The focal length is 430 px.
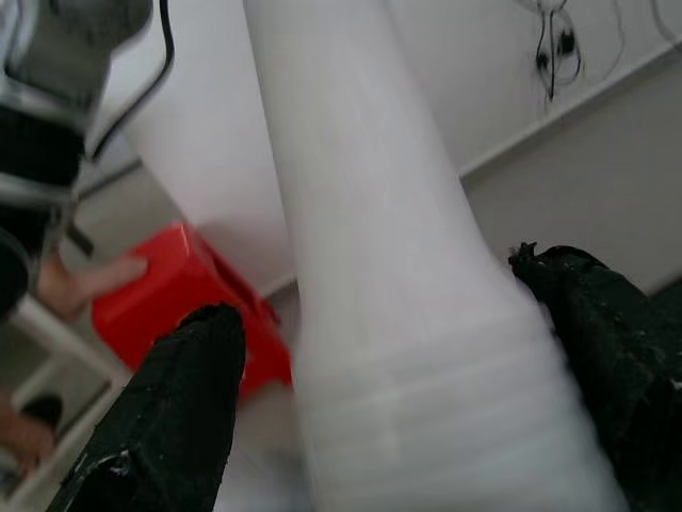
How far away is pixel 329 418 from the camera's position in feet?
0.235

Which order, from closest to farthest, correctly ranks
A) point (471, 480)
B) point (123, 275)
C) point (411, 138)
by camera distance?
1. point (471, 480)
2. point (411, 138)
3. point (123, 275)

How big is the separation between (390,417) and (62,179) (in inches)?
10.22

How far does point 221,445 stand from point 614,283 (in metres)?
0.075

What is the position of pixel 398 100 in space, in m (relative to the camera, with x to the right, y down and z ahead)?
(0.012, -0.033, 0.093)

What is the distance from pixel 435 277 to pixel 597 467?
0.127ft

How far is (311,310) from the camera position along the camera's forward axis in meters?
0.081

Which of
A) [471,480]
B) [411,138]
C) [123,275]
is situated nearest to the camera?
[471,480]

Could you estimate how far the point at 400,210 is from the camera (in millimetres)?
78

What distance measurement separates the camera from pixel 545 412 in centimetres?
6.7

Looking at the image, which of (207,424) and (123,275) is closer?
(207,424)

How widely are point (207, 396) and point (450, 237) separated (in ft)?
0.173

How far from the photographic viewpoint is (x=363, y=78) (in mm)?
94

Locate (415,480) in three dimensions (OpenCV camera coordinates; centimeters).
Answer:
(1.1, 3.4, 6.4)

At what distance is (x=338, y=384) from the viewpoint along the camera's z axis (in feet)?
0.235

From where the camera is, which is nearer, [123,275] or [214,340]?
[214,340]

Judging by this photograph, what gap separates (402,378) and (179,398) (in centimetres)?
3.6

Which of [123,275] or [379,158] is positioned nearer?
[379,158]

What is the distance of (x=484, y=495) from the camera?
0.206 ft

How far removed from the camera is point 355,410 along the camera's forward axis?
0.225ft

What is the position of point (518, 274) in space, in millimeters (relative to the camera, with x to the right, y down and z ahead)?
(35, 5, 86)

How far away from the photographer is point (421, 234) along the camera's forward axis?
0.077 metres
